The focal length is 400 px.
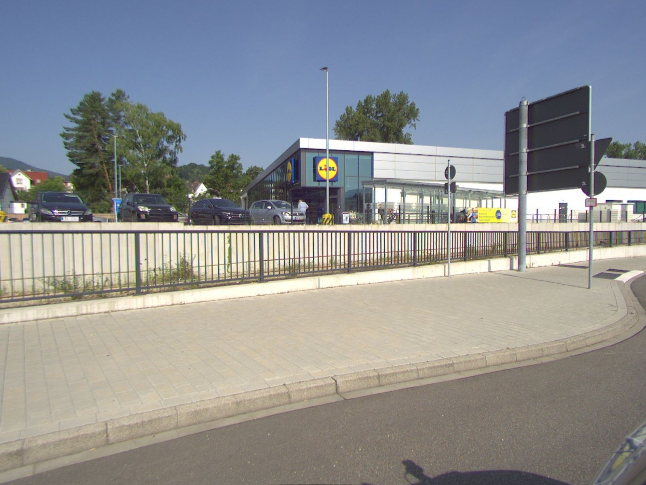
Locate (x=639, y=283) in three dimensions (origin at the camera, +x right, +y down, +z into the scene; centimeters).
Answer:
(908, 115, 1168)

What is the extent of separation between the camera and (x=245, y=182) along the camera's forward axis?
78.3 metres

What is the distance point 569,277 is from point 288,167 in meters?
25.9

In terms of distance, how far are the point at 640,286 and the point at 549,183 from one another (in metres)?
3.84

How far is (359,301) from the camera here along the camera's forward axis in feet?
25.3

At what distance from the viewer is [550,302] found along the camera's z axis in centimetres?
801

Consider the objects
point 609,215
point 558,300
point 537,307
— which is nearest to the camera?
point 537,307

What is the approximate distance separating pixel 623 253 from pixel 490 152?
20.1m

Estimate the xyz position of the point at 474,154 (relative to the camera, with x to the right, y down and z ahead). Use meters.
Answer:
(14.18, -7.99, 37.82)

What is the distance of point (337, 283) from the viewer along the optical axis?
9484 millimetres

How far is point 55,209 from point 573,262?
65.9ft

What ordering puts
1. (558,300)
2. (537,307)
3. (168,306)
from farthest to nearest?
1. (558,300)
2. (537,307)
3. (168,306)

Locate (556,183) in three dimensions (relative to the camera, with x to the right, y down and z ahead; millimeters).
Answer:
(7459, -1824, 12939)

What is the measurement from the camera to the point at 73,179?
73.2 m

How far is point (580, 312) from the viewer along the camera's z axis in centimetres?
717

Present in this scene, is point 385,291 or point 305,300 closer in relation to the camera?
point 305,300

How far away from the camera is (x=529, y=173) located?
45.3 feet

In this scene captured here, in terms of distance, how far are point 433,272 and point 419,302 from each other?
4032 millimetres

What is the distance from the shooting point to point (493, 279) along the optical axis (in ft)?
36.6

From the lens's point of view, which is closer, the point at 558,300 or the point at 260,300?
the point at 260,300

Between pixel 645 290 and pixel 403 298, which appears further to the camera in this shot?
pixel 645 290

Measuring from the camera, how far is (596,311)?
7.31m

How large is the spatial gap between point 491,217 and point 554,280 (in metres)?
19.1
